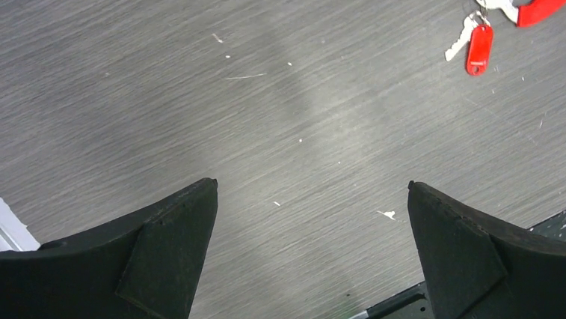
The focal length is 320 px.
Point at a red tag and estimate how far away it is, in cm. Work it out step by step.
Location: (481, 44)
Endpoints: (475, 75), (484, 24)
Apparent size = √((484 - 475)² + (75 - 24)²) = 52 px
Actual size ≈ 4.9 cm
Distance from the camera = focal length · actual size / apparent size = 320 · 4.9 / 52 = 30.2 cm
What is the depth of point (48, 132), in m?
0.285
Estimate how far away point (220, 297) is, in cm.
34.9
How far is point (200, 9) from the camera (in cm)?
27.7
